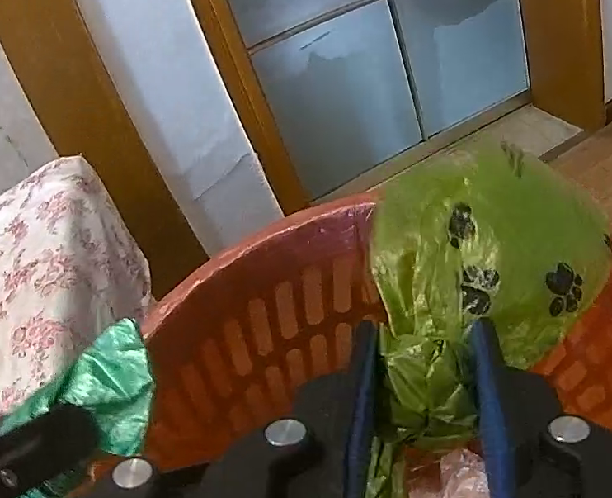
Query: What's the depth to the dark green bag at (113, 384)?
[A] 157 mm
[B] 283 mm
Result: A
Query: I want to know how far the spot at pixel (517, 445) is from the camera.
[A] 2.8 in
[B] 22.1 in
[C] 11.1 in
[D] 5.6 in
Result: A
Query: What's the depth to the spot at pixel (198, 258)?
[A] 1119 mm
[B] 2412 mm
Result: A
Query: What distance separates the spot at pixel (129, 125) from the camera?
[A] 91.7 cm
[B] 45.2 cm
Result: A
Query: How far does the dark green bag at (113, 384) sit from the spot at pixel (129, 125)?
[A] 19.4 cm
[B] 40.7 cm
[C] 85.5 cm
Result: C
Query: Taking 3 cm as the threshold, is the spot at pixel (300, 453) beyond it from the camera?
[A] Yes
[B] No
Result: A
